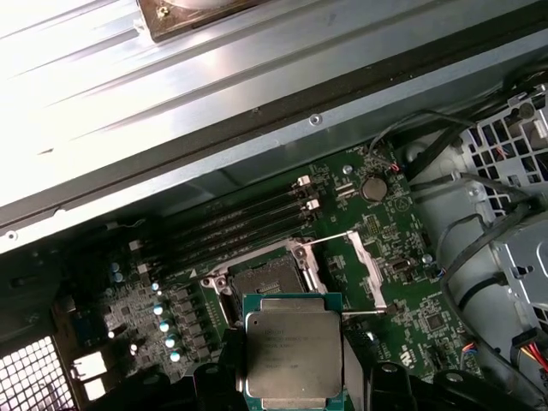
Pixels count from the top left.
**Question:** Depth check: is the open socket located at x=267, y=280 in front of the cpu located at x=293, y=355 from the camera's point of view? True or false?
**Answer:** False.

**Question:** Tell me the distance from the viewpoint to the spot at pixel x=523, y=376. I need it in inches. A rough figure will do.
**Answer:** 10 inches.

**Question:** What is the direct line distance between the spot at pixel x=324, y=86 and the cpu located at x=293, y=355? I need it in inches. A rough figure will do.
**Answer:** 5 inches.

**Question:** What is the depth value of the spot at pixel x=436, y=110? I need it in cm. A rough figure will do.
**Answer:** 27 centimetres.

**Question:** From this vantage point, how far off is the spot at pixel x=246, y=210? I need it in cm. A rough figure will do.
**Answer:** 29 centimetres.

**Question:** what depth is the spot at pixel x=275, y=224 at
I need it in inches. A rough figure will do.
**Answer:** 11 inches.

